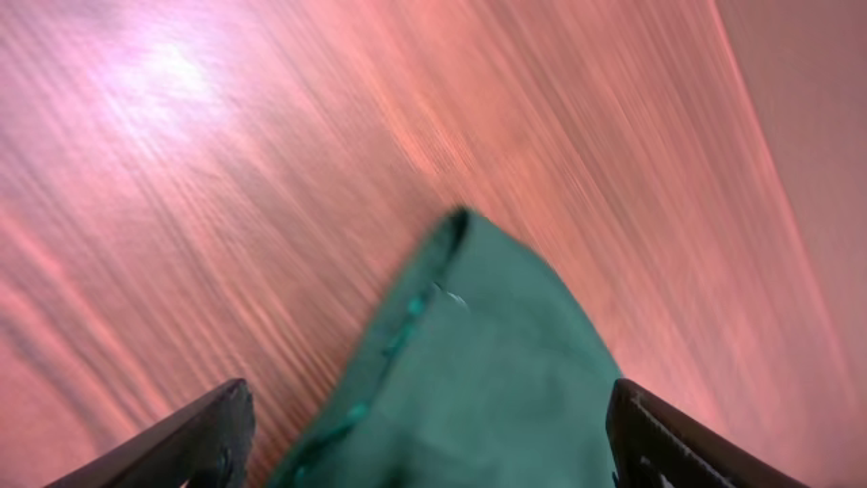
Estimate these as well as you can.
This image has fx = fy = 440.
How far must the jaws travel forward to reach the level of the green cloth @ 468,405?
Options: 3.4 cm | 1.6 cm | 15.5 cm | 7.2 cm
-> 15.5 cm
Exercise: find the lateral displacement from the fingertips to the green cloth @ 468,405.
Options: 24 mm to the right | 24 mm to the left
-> 24 mm to the right
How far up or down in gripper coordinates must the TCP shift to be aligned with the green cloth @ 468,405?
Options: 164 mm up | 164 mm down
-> 164 mm down
